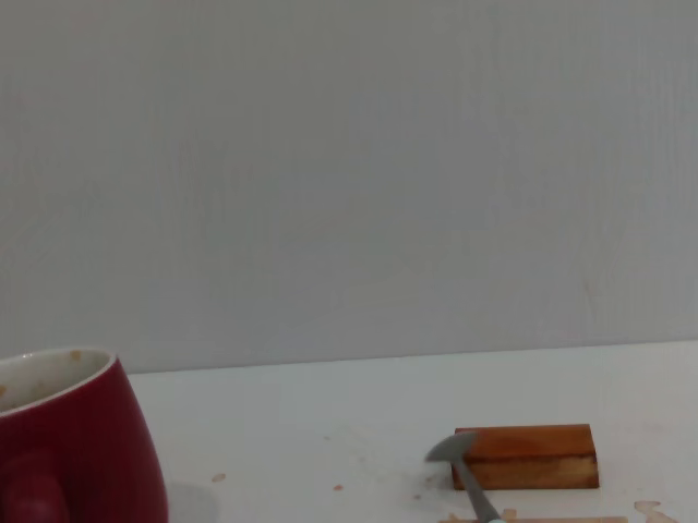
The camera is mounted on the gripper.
Depth to the orange-brown block seen at column 528, row 455, please. I need it in m.
0.284 m
Please compare the surface at column 633, row 399 and the surface at column 248, row 360 and say which is nearer to the camera.
the surface at column 633, row 399
which is deeper the surface at column 75, row 484 or the surface at column 217, row 145
the surface at column 217, row 145
Distance to the surface at column 228, row 309 exceeds distance to the surface at column 665, row 181 by how much (m)?
0.078 m
what is distance of the surface at column 421, row 284 to the camera
I need it in m.
0.448 m
What is the distance between the surface at column 228, row 309 and the orange-brown block seen at column 528, row 455, measured point to point (m)?
0.262 m
